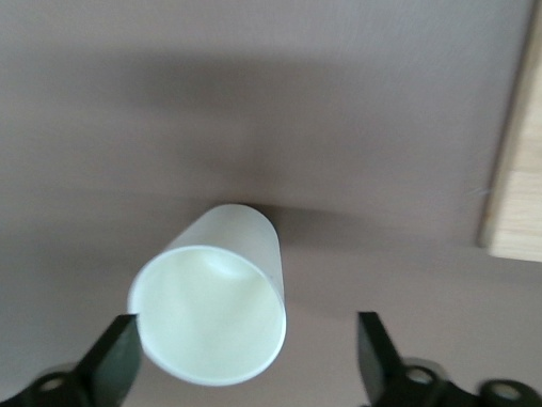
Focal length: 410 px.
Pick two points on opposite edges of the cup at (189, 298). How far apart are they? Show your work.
Physical size ≈ 7.7 cm
Edges: (128, 304), (283, 290)
Apparent size = √((283 - 128)² + (304 - 290)²) = 156 px
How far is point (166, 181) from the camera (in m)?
0.26
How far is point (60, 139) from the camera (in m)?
0.26
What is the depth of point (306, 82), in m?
0.23
